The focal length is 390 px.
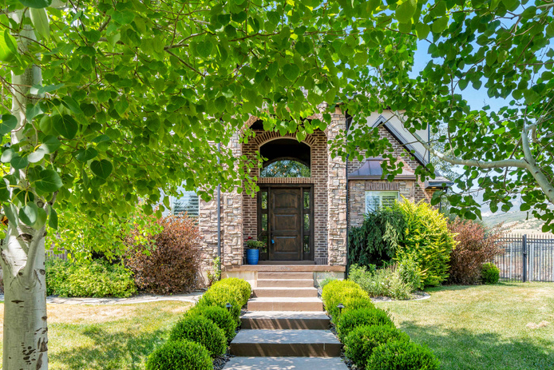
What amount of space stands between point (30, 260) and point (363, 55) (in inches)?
97.2

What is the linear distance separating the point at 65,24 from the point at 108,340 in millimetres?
5845

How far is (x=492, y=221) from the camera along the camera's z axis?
817 inches

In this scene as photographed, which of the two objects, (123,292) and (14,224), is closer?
(14,224)

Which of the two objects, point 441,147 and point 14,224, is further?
point 441,147

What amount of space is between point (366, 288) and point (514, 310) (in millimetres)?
3673

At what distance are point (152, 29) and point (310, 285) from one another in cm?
891

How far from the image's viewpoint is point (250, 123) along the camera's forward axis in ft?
38.3

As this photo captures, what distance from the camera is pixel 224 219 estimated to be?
11.0m

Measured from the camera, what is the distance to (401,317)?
872 cm

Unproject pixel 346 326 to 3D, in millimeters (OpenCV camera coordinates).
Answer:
(1064, 2147, 5825)

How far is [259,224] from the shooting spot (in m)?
13.0

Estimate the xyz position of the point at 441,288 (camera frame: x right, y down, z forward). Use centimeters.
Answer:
(529, 335, 1230)

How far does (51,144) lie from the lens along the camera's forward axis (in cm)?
121

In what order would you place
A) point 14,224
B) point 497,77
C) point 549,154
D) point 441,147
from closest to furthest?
point 14,224 → point 497,77 → point 549,154 → point 441,147

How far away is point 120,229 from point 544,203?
5.02m

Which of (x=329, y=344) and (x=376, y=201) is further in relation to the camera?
(x=376, y=201)

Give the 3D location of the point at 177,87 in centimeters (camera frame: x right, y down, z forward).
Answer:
(-63, -62, 247)

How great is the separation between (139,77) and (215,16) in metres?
0.67

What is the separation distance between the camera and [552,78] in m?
3.50

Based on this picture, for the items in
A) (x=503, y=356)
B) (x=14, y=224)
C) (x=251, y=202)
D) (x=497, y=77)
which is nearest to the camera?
(x=14, y=224)

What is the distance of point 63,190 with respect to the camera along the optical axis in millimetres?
1971

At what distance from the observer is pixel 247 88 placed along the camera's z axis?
7.50 feet
